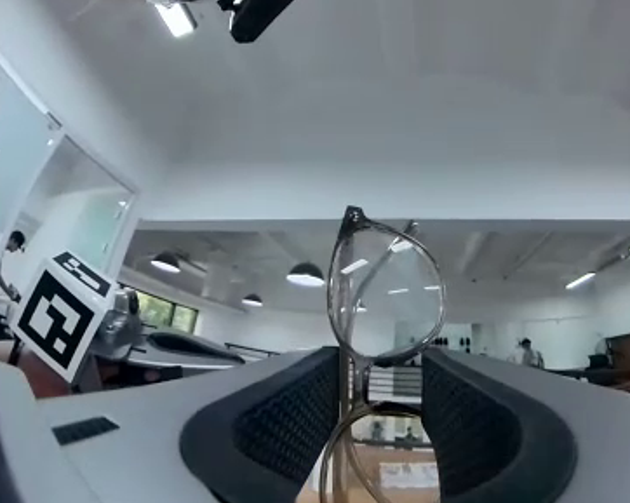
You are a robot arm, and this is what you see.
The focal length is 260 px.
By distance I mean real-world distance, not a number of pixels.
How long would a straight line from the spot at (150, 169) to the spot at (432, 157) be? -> It comes to 286 cm.
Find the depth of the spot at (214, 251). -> Roughly 684 cm.
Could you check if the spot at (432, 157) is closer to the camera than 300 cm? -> Yes.
